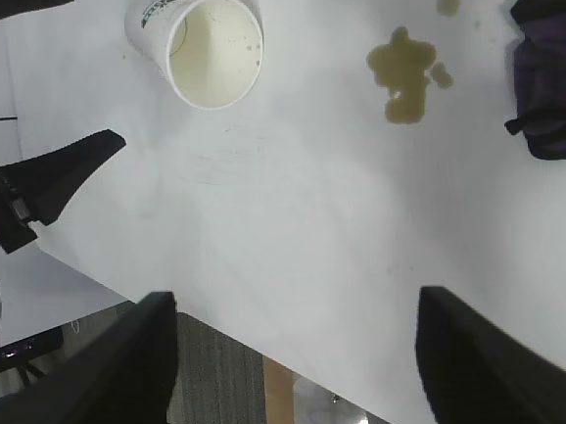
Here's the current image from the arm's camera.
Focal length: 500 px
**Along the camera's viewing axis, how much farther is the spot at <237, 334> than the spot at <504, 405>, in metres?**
0.423 metres.

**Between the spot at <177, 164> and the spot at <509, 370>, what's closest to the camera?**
The spot at <509, 370>.

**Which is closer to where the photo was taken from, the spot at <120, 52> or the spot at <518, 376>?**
The spot at <518, 376>.

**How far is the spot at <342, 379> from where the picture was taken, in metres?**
0.416 metres.

